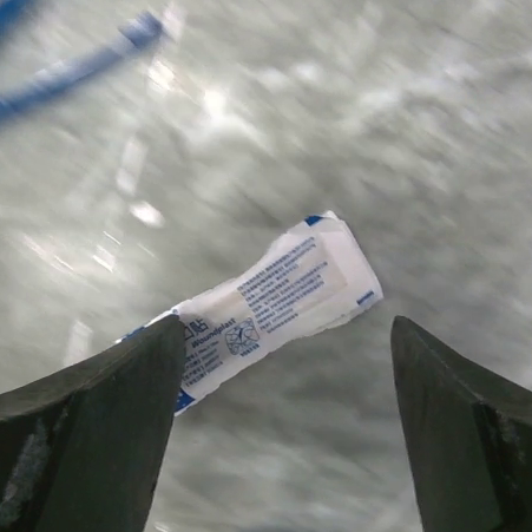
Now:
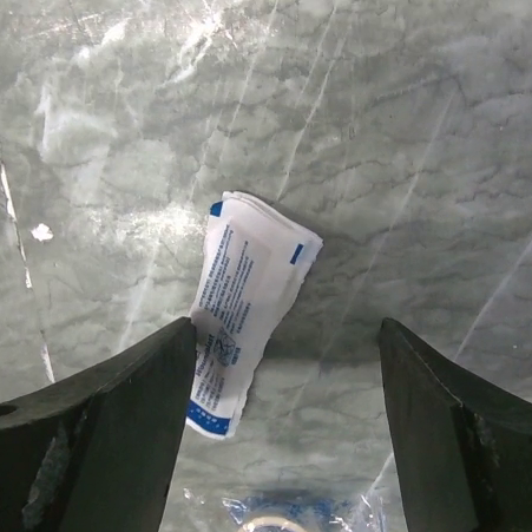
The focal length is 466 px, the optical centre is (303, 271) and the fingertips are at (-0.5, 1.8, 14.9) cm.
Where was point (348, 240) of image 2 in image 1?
[424, 304]
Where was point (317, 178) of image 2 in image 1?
[420, 246]
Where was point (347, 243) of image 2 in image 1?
[422, 307]
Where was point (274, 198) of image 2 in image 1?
[372, 249]
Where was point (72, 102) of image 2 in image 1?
[241, 109]
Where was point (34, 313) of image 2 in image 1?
[91, 292]
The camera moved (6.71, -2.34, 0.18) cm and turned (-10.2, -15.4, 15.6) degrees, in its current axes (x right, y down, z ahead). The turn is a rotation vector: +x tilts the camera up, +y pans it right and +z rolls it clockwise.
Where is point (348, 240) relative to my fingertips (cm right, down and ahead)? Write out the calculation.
Same point in image 1: (424, 304)
Lens distortion: small
Without the rotation = (424, 304) rotated by (10.2, 15.4, -15.6) degrees = (566, 163)
Shift in x = 566 − 348 = 218 px
Pixels from centre = 566 − 303 = 263 px
Depth = (focal length × move right − pixels from centre × move ahead) / shift = (466 × 6.71 − 263 × 0.18) / 218 = (3126.86 − 47.34) / 218 = 3079.52 / 218 = 14.1 cm
Right of the camera = (x − centre x) × depth / focal length = (348 − 303) × 14.1 / 466 = 1.4 cm
Down from the camera = (y − centre y) × depth / focal length = (240 − 271) × 14.1 / 466 = -0.9 cm
Offset = (right, down, depth) − fingertips = (1.4, -0.9, 14.1) − (-0.5, 1.8, 14.9) = (1.9, -2.7, -0.8) cm
Would the fingertips close on that exact spot? no
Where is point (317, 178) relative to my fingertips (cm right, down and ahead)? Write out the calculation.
Same point in image 1: (420, 246)
Lens distortion: small
Without the rotation = (420, 246) rotated by (10.2, 15.4, -15.6) degrees = (546, 100)
Shift in x = 546 − 317 = 229 px
Pixels from centre = 546 − 303 = 243 px
Depth = (focal length × move right − pixels from centre × move ahead) / shift = (466 × 6.71 − 243 × 0.18) / 229 = (3126.86 − 43.74) / 229 = 3083.12 / 229 = 13.5 cm
Right of the camera = (x − centre x) × depth / focal length = (317 − 303) × 13.5 / 466 = 0.4 cm
Down from the camera = (y − centre y) × depth / focal length = (178 − 271) × 13.5 / 466 = -2.7 cm
Offset = (right, down, depth) − fingertips = (0.4, -2.7, 13.5) − (-0.5, 1.8, 14.9) = (0.9, -4.5, -1.4) cm
Would the fingertips close on that exact spot? no
